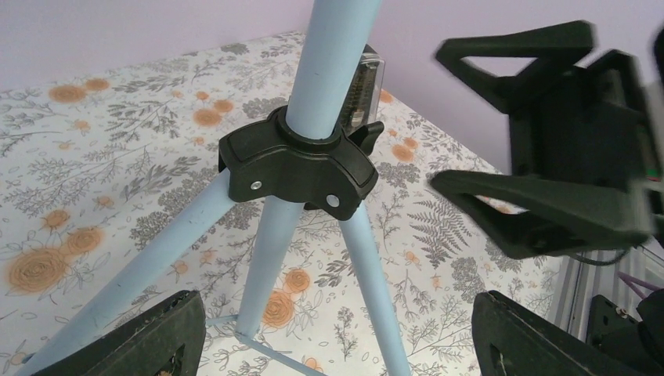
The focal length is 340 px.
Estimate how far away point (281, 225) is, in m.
0.162
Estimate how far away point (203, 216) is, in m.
0.124
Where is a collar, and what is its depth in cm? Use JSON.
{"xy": [297, 168], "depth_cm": 12.6}
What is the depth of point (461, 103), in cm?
70.1
